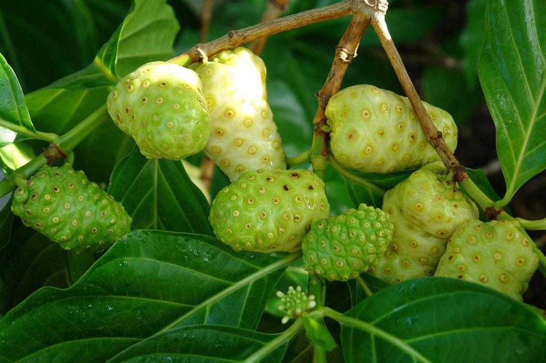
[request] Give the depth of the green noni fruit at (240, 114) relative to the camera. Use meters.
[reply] The green noni fruit at (240, 114) sits about 0.524 m away.
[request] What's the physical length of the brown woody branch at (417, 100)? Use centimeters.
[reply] I'd put the brown woody branch at (417, 100) at 11.9 cm.
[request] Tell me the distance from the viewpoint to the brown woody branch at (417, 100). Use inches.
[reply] It's about 20.2 in away.
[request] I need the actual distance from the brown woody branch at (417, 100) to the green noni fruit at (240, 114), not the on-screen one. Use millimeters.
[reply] Straight line: 115 mm.
